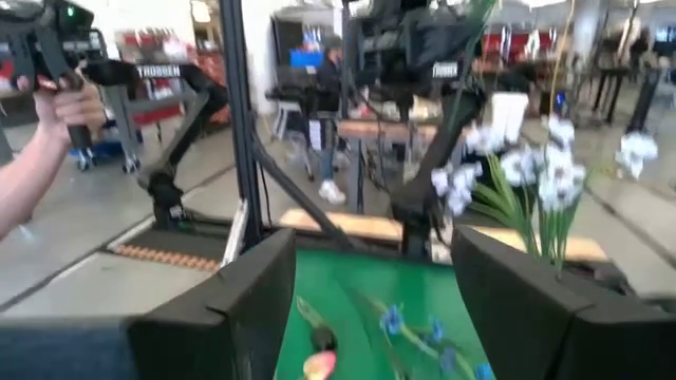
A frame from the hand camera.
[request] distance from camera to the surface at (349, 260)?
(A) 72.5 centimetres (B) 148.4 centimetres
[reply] (A) 72.5 centimetres
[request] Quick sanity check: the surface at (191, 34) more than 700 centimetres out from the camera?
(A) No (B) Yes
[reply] (A) No
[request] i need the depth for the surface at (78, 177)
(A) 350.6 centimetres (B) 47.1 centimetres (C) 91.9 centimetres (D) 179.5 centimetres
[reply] (A) 350.6 centimetres
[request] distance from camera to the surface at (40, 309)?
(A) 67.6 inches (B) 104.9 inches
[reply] (A) 67.6 inches
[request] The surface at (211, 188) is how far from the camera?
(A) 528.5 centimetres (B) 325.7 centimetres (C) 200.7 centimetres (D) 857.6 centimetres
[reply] (B) 325.7 centimetres
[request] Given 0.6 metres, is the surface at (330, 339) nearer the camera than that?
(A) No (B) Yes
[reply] (B) Yes
